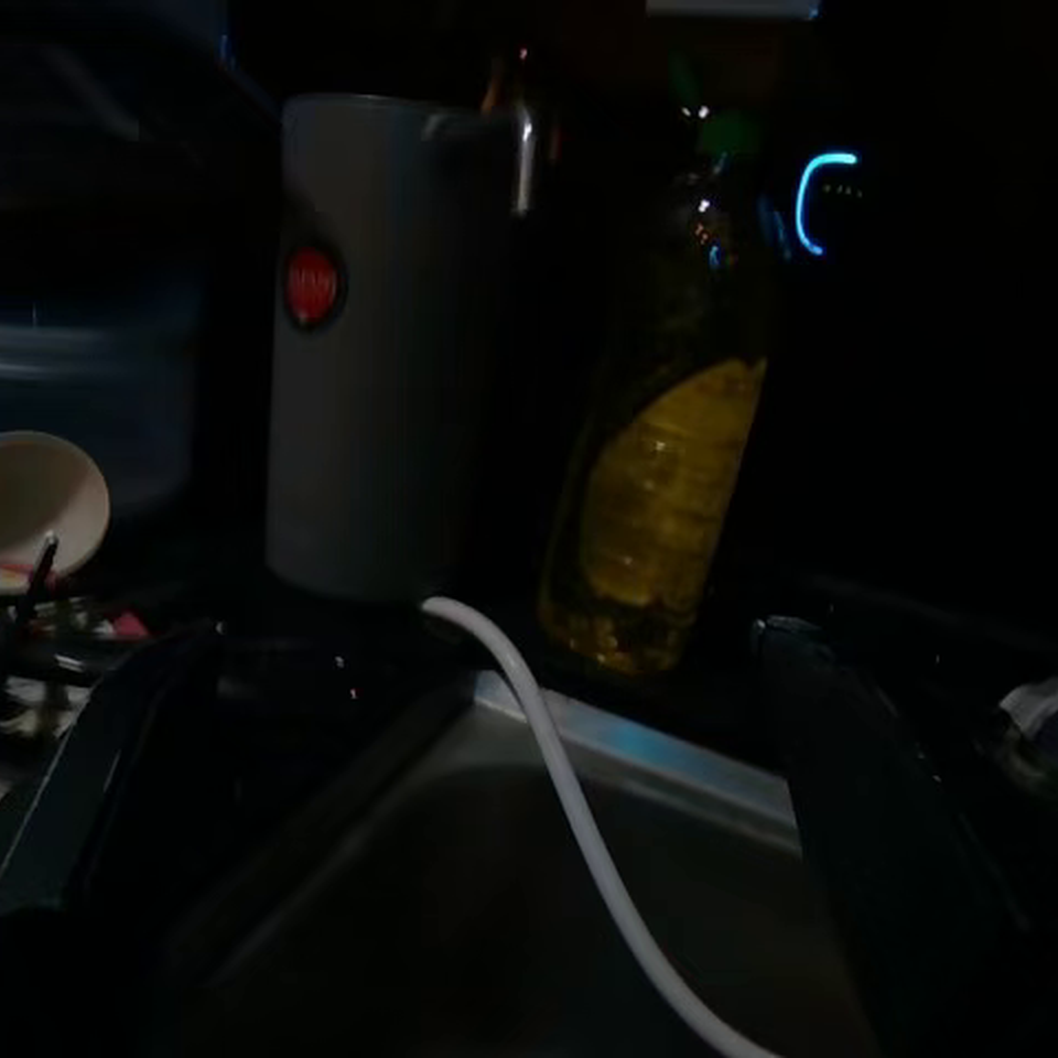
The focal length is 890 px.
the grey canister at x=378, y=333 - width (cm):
11.6
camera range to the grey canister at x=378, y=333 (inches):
16.6
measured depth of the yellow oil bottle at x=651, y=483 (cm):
44.7
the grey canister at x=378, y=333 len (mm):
239
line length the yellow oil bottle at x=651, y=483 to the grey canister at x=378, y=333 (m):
0.155
